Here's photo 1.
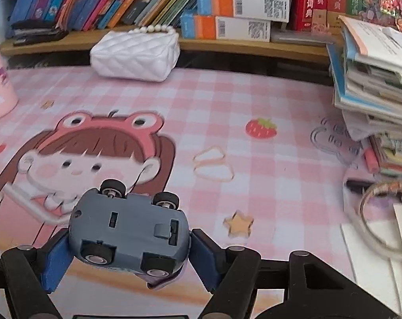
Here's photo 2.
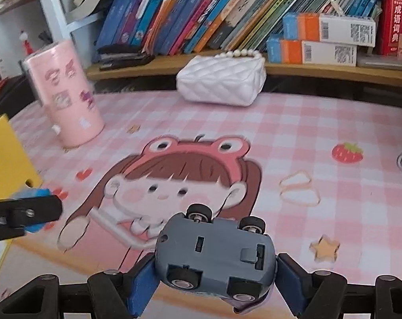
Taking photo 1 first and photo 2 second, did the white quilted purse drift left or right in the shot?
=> right
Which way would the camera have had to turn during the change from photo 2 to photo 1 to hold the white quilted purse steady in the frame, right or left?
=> left
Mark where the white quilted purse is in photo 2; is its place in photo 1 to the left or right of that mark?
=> left
